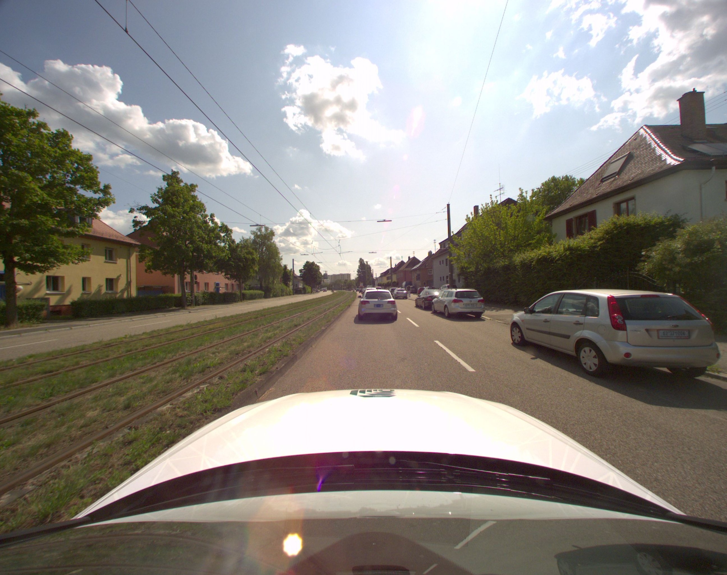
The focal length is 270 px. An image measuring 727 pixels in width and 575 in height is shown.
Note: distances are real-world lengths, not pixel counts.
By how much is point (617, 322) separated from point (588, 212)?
1890cm

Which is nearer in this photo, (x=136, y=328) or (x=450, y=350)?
(x=450, y=350)

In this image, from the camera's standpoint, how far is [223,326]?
10929 mm

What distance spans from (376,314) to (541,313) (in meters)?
6.72

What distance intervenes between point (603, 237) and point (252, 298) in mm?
48166

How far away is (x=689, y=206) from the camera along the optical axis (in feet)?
42.7

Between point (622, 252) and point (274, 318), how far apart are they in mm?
16776

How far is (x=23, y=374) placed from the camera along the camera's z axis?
4703mm

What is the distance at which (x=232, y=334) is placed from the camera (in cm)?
868

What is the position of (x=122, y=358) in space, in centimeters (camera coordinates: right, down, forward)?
(-505, 148, 559)

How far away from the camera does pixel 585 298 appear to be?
5.04 m

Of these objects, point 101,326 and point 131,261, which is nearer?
point 101,326

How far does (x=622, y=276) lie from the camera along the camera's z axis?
1289 centimetres

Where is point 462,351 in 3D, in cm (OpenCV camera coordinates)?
(220, 152, 640)

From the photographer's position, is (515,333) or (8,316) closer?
(515,333)

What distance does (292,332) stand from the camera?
8377 millimetres

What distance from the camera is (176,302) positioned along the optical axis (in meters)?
30.1

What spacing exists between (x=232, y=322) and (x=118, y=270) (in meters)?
23.6

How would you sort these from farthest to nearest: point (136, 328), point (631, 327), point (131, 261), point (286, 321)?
point (131, 261), point (136, 328), point (286, 321), point (631, 327)

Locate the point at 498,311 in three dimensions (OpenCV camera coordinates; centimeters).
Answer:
(737, 143, 1541)

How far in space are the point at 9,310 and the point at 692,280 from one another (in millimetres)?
29034

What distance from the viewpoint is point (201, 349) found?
20.9 ft

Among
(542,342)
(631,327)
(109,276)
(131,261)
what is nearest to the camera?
(631,327)
